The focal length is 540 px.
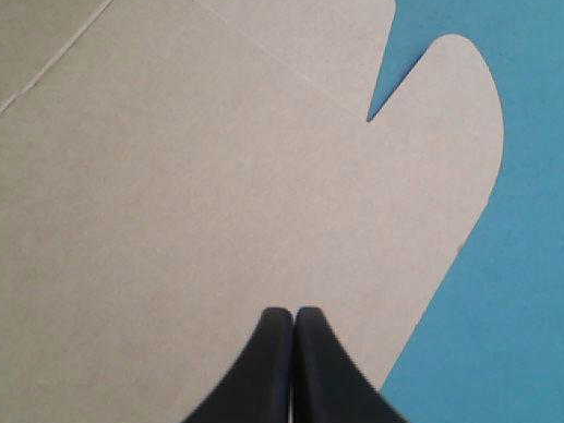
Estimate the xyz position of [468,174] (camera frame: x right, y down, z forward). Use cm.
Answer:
(12.8, -2.5, 37.0)

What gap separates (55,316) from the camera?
12.06 inches

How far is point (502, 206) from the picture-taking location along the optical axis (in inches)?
14.59

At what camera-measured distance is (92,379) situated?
304 millimetres

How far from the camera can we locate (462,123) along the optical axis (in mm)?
376

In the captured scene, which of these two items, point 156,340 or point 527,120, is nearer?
point 156,340

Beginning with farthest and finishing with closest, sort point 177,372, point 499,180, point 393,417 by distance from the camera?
point 499,180
point 177,372
point 393,417

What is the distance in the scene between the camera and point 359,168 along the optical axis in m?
0.356

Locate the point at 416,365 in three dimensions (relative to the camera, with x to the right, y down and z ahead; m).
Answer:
(0.084, 0.097, 0.340)

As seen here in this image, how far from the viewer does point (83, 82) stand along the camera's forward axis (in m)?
0.332

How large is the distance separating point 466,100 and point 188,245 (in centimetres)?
21.8

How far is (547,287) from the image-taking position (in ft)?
1.200

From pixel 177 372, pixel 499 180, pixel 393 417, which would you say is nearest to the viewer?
pixel 393 417

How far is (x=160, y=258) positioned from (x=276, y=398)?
25.0 centimetres

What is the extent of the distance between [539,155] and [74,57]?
1.046ft

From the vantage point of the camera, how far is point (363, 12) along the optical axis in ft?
1.236

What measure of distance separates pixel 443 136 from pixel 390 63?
0.063m

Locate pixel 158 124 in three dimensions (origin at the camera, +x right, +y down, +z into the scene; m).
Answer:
(-0.077, -0.054, 0.336)

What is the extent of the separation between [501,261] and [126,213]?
0.806 ft

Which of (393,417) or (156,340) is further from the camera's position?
(156,340)

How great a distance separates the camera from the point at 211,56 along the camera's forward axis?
35.0 cm

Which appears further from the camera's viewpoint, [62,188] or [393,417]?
[62,188]

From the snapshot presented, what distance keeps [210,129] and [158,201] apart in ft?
0.185
